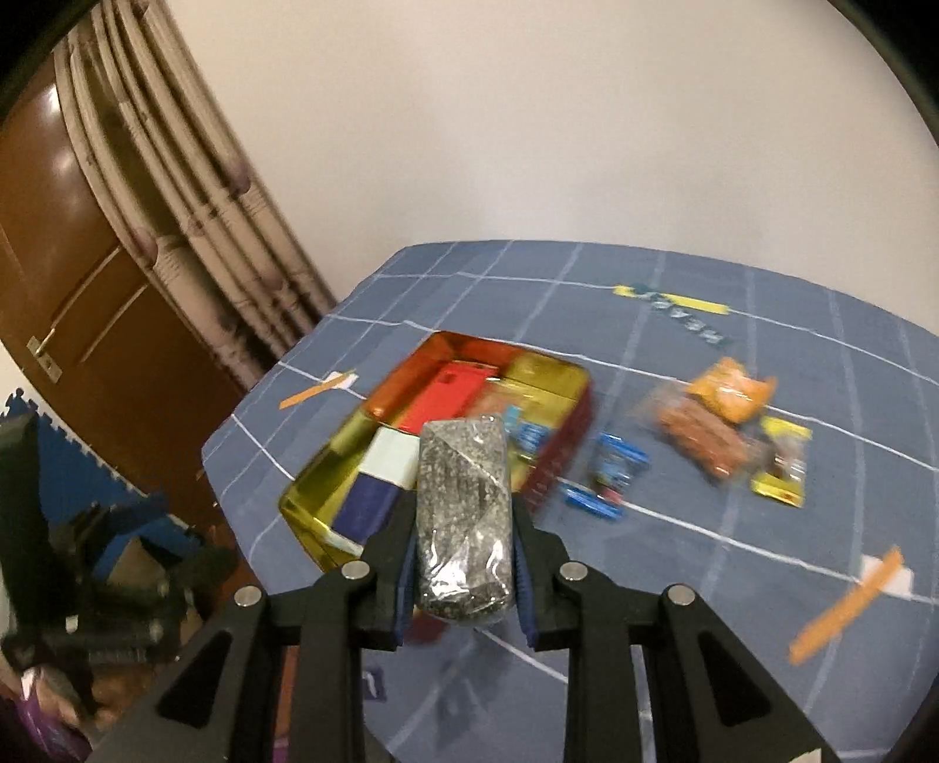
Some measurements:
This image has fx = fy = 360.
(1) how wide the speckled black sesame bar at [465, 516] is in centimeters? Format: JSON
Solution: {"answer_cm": 2.7}
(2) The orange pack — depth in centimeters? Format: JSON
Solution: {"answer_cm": 22.2}
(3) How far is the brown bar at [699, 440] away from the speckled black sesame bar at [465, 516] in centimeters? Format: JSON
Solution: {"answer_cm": 20.6}
